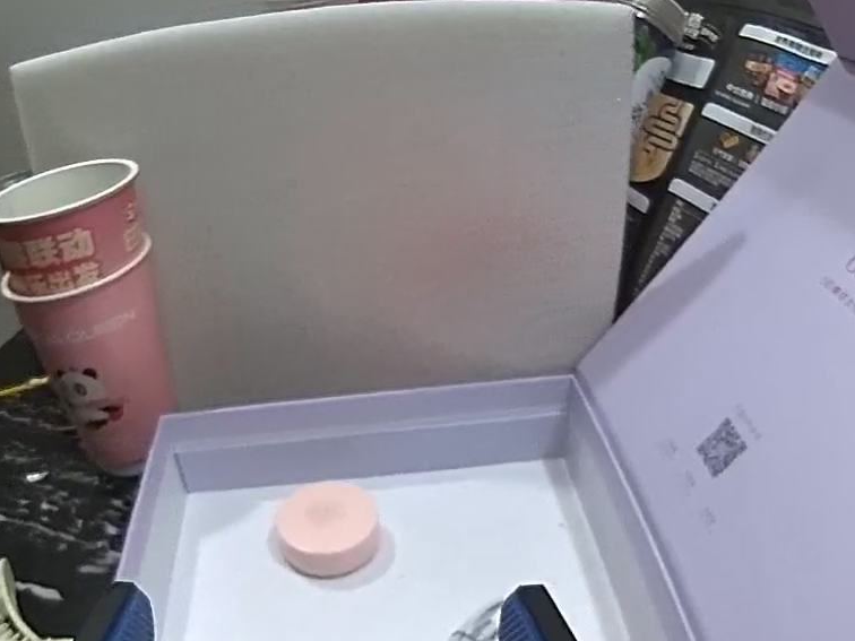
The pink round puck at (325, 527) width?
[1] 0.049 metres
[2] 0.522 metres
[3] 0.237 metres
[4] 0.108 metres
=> [1]
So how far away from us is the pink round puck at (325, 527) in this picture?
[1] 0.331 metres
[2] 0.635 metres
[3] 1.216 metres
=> [1]
